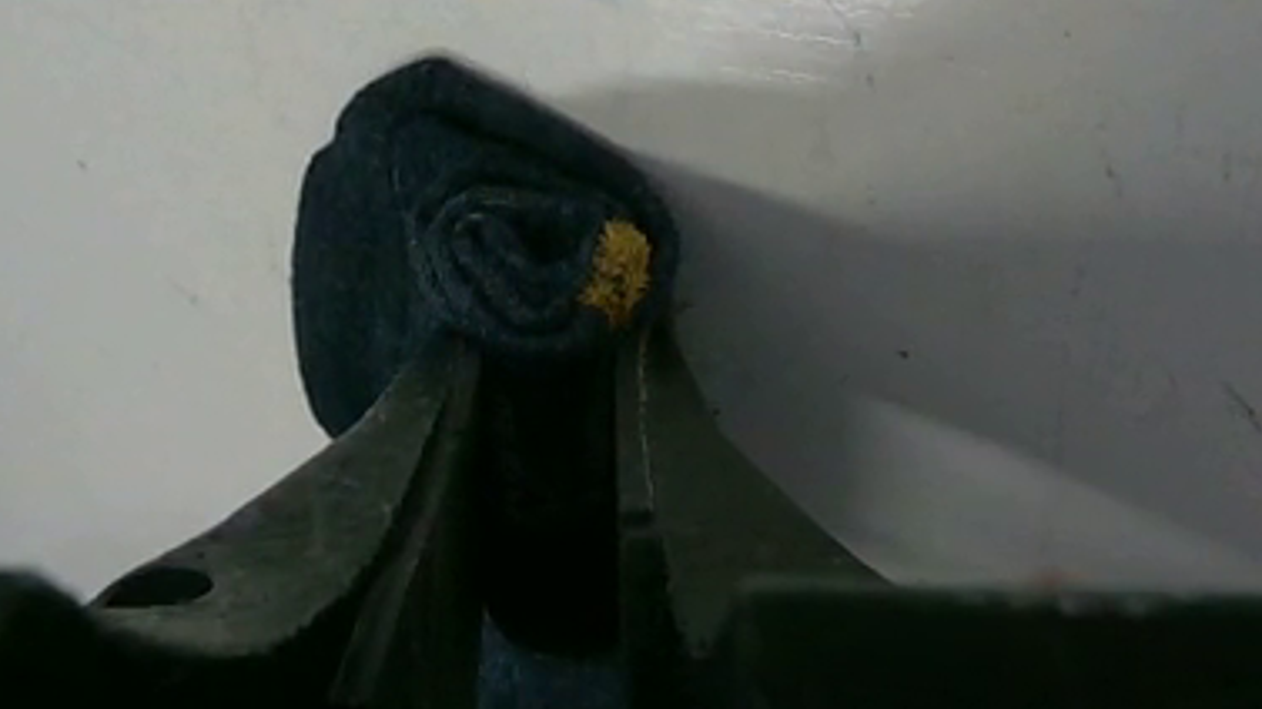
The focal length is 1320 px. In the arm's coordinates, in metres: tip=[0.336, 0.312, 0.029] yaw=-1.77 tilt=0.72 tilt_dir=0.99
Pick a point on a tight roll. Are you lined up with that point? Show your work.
Tight roll: pixel (487, 252)
Where the gripper would land if lowered straight down: (645, 277)
Gap right in the image ≈ -0.008 m
Gap up in the image ≈ 0.012 m
Image right, in the arm's axes = (cos(yaw), sin(yaw)) = (cos(-1.77), sin(-1.77)) = (-0.198, -0.980)
Image up, in the arm's axes = (-sin(yaw), cos(yaw)) = (0.980, -0.198)
Move = gap right * image right + gap up * image up = -0.008 * (-0.198, -0.980) + 0.012 * (0.980, -0.198) = (0.013, 0.005) m
New position = tip + move = (0.336, 0.312) + (0.013, 0.005) = (0.349, 0.317) m
Distance to move = sqrt(0.013^2 + 0.005^2) = 0.014 m
Lined up (within 0.02 m)? 0.014 < 0.02, so yes
